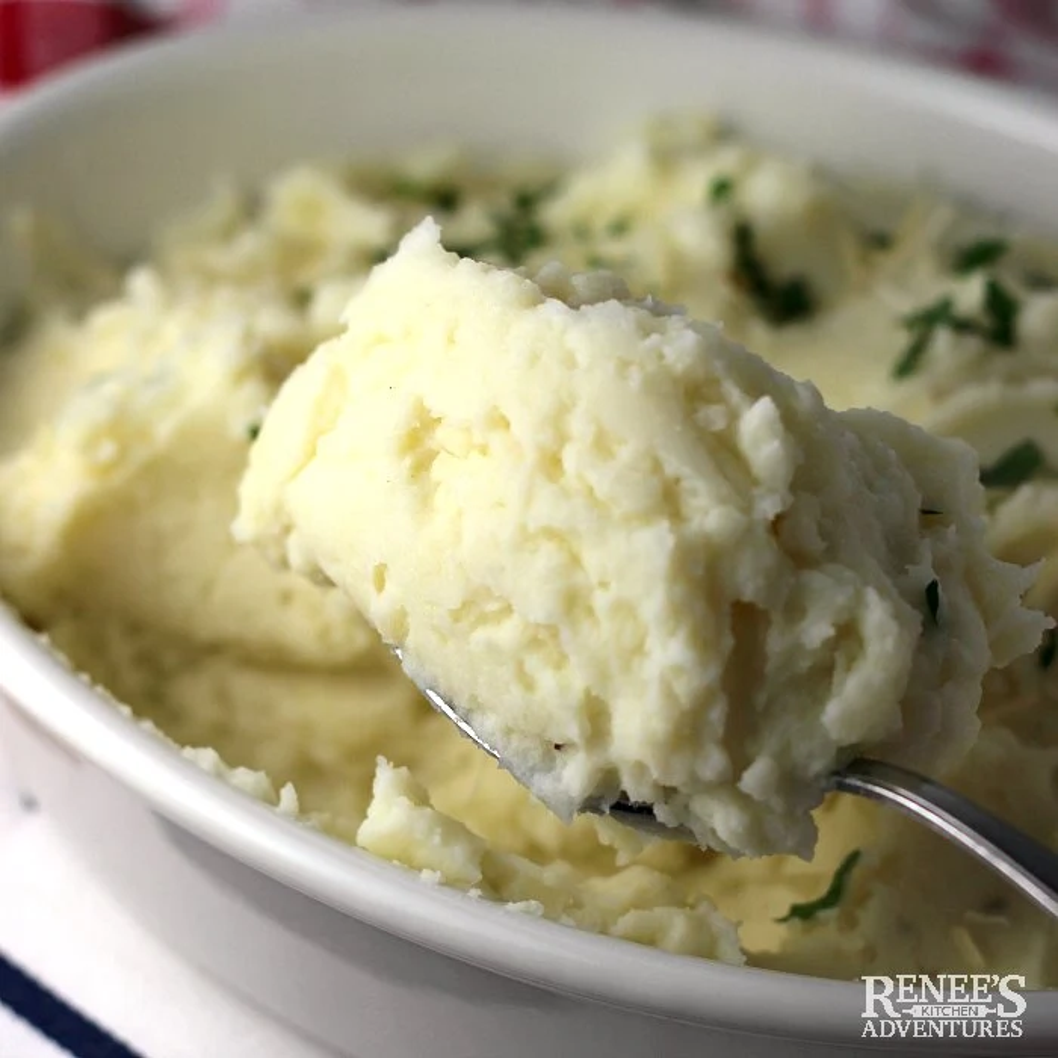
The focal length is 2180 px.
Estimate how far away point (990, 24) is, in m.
0.404
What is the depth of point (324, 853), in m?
0.213
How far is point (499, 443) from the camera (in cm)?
21.8
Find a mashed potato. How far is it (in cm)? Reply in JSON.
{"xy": [635, 547], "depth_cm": 20.9}
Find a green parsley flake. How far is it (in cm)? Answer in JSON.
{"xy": [960, 324], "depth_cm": 29.9}
